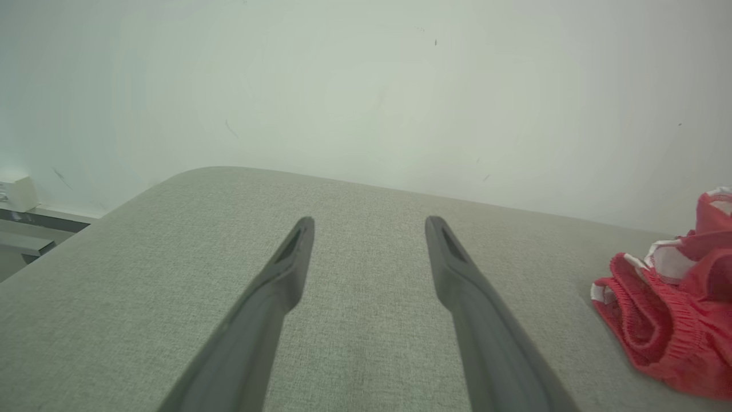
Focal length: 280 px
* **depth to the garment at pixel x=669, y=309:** 201 millimeters
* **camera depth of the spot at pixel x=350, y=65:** 544 millimeters
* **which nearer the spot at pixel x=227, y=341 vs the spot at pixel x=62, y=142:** the spot at pixel x=227, y=341
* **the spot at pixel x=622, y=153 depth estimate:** 598 millimeters
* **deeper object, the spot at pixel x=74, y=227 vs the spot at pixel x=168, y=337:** the spot at pixel x=74, y=227
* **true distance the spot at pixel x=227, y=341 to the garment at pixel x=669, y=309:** 306 millimeters
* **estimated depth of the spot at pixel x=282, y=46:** 533 millimeters
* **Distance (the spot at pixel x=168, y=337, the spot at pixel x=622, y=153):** 860 millimeters
